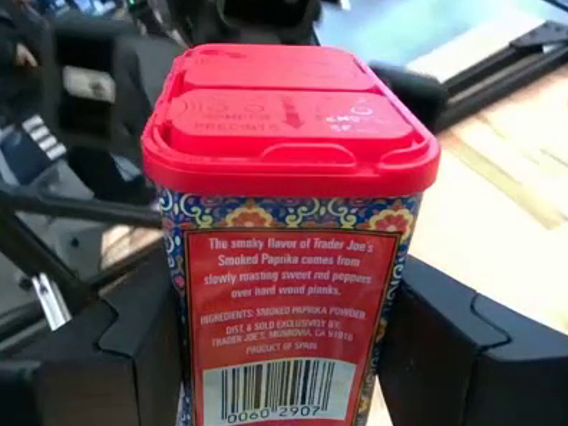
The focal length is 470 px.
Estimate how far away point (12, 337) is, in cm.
68.5
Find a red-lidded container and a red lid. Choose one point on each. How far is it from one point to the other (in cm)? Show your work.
Red-lidded container: pixel (290, 152), depth ≈ 7.0 cm
Red lid: pixel (280, 122), depth ≈ 7.5 cm
Difference across the image ≈ 0.5 cm
Depth difference = 7.5 - 7.0 = 0.5 cm
Total distance = sqrt(difference across the image^2 + depth difference^2) = sqrt(0.5^2 + 0.5^2) = 0.7 cm
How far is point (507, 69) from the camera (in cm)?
61.1
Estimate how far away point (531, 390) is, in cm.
5.2
